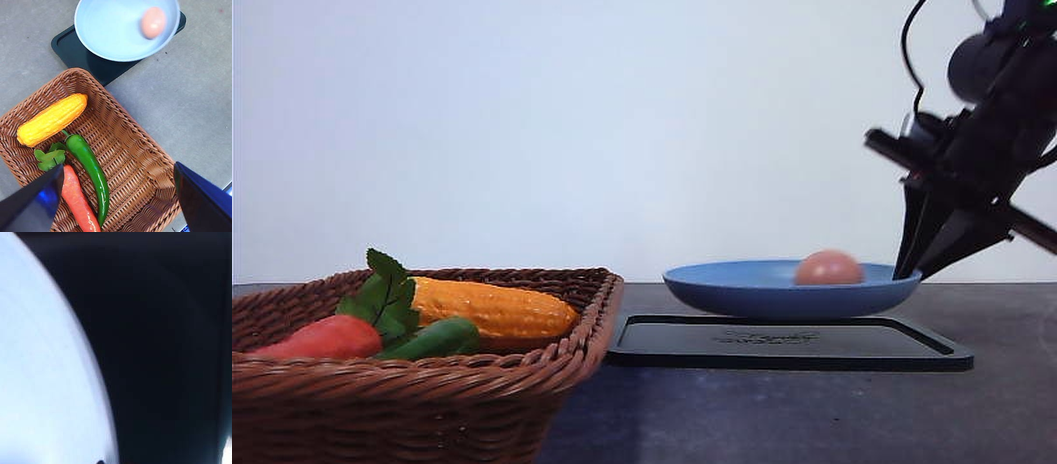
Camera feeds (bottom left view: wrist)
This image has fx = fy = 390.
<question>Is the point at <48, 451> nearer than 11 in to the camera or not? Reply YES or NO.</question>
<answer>YES</answer>
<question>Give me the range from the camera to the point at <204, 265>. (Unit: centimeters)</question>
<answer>Roughly 15.1 cm</answer>
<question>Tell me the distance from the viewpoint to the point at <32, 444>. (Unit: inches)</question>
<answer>Roughly 5.9 in</answer>
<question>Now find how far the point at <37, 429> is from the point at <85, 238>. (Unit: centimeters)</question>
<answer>Roughly 8.3 cm</answer>
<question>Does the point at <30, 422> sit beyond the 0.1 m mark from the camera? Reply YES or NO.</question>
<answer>YES</answer>
